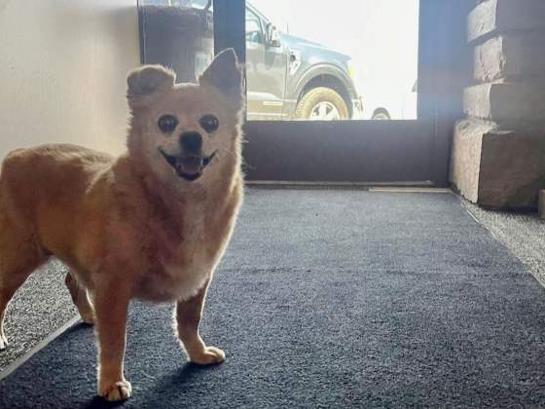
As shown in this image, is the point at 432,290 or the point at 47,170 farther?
the point at 432,290

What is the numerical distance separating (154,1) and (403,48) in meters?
1.83

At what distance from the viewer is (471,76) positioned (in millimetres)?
4235

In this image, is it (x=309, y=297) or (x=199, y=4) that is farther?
(x=199, y=4)

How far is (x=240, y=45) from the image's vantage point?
14.6 ft

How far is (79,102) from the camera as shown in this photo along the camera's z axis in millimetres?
3484

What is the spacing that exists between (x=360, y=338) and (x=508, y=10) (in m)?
2.42

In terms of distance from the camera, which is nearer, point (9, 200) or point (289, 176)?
point (9, 200)

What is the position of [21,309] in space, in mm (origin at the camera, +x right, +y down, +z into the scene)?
(-751, 314, 1884)

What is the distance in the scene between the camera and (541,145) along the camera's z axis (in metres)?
3.34

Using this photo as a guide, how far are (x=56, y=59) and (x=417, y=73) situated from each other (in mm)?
2427

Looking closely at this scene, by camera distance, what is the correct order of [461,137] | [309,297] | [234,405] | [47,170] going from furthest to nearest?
[461,137] → [309,297] → [47,170] → [234,405]

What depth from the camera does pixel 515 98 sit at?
11.1ft

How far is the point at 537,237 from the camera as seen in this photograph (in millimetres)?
2777

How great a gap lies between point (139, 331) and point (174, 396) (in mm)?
433

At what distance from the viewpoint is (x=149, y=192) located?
1369 mm

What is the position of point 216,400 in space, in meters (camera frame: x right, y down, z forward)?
(-0.11, 0.40, 1.28)

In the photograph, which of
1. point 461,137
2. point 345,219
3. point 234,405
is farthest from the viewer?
point 461,137

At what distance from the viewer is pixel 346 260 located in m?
2.46

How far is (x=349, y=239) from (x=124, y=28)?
2.34m

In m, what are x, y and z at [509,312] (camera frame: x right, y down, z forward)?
(0.68, 0.31, 1.79)

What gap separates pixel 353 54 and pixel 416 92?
60 centimetres

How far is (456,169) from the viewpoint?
13.5 feet
